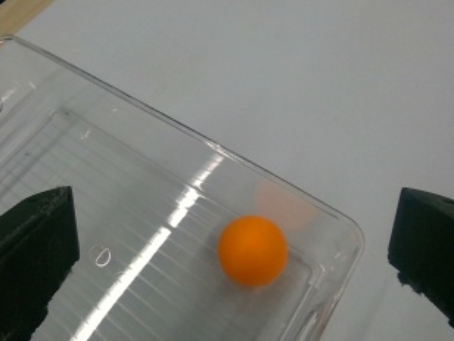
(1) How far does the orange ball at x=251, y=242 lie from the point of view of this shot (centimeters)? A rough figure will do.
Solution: 18
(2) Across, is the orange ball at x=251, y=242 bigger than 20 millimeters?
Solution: yep
